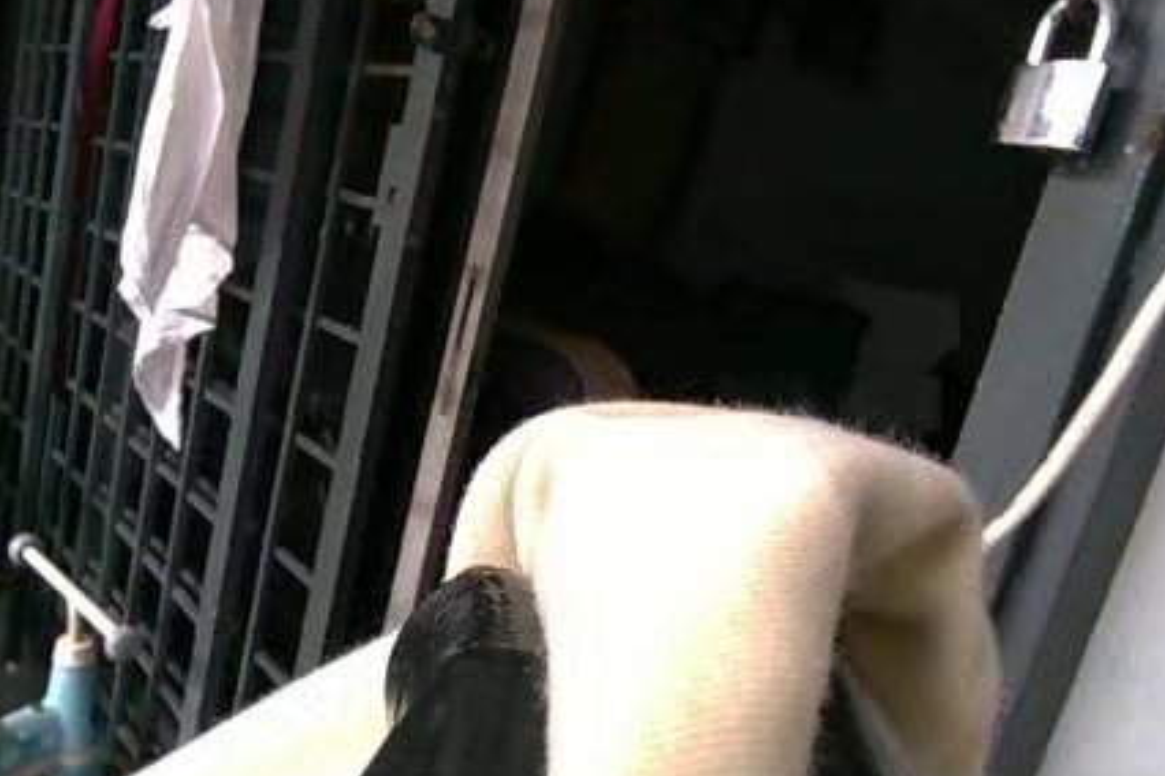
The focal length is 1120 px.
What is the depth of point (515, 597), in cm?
7.7
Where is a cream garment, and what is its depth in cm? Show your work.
Location: (179, 233)
Endpoints: (137, 157), (234, 169)
Apparent span = sqrt((234 - 137)^2 + (169 - 157)^2) = 98 px
Real span: about 9.6 cm
Depth = focal length * real span / apparent span = 1120 * 9.6 / 98 = 109.7 cm
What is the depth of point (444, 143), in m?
1.08
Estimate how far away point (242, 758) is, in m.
0.11
